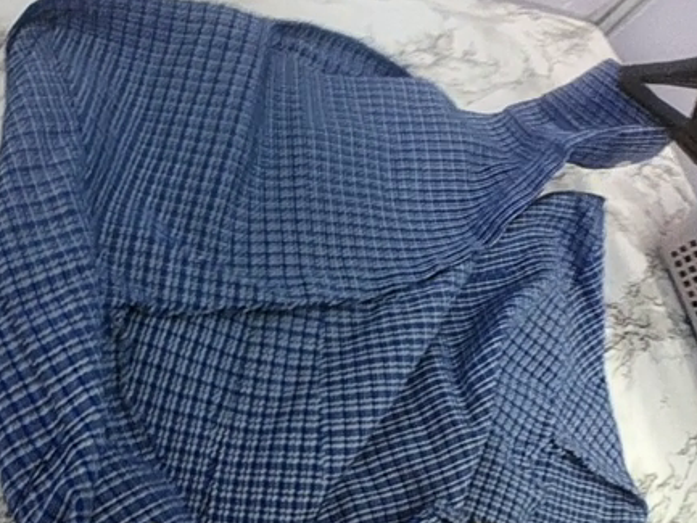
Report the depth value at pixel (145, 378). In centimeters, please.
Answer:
24.0 centimeters.
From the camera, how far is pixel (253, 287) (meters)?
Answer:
0.275 meters.
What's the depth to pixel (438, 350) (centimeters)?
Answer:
30.8 centimeters.
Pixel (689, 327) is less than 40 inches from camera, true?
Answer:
Yep.
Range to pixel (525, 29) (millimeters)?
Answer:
543 millimeters.
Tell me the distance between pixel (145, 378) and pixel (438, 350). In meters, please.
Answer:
0.163 meters.
